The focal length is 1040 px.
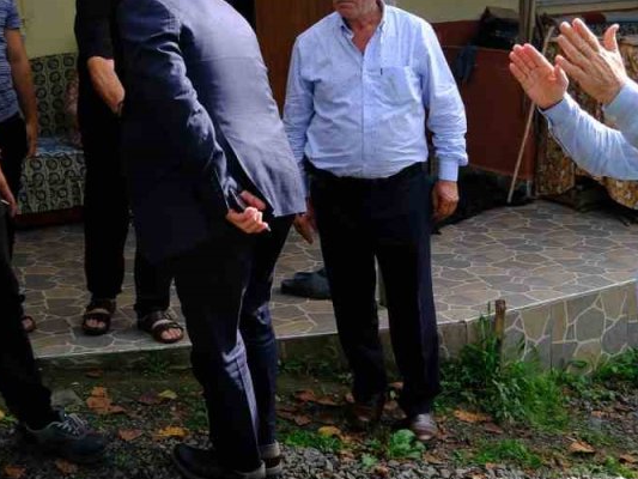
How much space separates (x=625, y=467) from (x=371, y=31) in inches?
86.8

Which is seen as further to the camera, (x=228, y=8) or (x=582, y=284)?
(x=582, y=284)

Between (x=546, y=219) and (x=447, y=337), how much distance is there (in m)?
2.25

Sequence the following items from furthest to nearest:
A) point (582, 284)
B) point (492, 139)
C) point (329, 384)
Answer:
point (492, 139) → point (582, 284) → point (329, 384)

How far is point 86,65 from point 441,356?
2.21 metres

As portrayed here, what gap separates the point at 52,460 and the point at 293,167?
1392 mm

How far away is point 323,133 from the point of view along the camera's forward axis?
4151 mm

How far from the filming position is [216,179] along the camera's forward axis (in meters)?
3.27

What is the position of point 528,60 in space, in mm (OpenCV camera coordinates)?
(528, -451, 2589)

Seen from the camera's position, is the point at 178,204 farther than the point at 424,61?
No

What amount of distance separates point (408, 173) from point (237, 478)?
4.37 ft

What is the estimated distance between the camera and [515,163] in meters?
7.62

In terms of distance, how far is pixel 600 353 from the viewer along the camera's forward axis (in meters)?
5.84

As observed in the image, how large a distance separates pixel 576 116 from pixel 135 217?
146cm

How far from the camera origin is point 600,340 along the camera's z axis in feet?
19.1

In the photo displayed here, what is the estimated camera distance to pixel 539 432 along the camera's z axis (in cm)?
490

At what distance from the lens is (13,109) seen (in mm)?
4677

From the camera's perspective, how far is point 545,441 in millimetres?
4812

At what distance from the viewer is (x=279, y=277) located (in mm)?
5971

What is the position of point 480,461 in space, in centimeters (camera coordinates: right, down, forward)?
(67, 91, 435)

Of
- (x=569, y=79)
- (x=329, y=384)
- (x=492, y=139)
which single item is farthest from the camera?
(x=492, y=139)

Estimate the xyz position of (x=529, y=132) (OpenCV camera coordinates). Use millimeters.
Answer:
(1517, -772, 7429)

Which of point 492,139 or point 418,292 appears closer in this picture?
point 418,292
